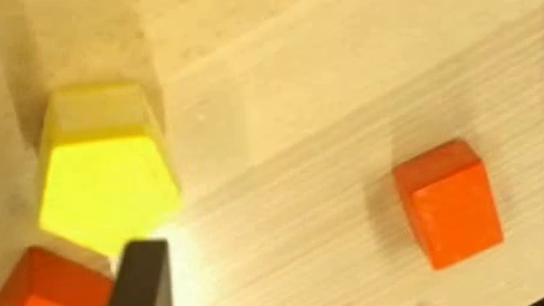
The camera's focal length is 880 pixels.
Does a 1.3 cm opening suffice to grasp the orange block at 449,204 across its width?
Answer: no
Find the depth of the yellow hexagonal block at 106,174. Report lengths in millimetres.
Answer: Roughly 258 mm.
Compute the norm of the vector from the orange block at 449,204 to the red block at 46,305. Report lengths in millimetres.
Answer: Just about 142 mm.
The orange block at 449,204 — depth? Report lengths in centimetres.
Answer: Roughly 31.1 cm from the viewpoint.
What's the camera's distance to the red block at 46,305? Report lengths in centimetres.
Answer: Depth: 28.9 cm.
